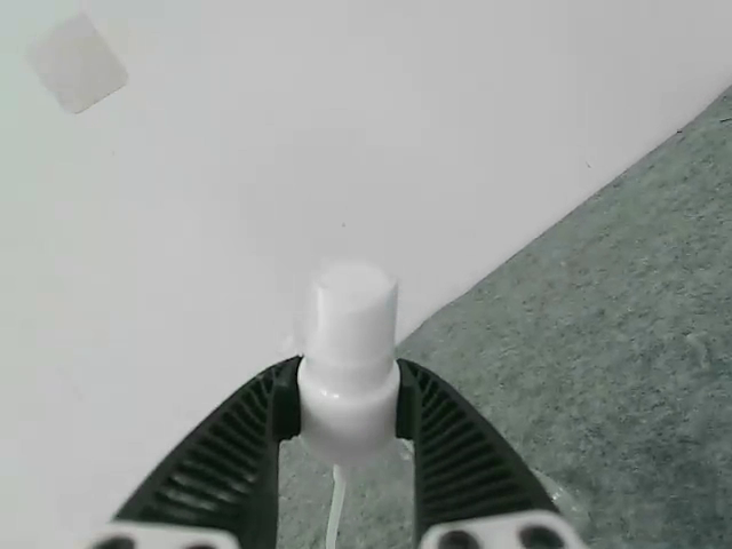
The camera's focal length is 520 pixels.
(1) Estimate depth: pixel (311, 430). Answer in cm. Digits only.
Solution: 12.2
(2) Need the camera-distance difference: pixel (269, 326) minus pixel (478, 353). Answer in cm. Digits only.
Solution: 8.1
(3) How far back from the lens is pixel (61, 31) in cm? Digits only.
Solution: 30.3
(4) Check whether the distance from the camera to pixel (188, 388) is below 30 cm. Reply YES or NO.
Solution: NO
(5) Looking at this photo, what's the depth of pixel (693, 413) in cm? Digits only.
Solution: 21.1
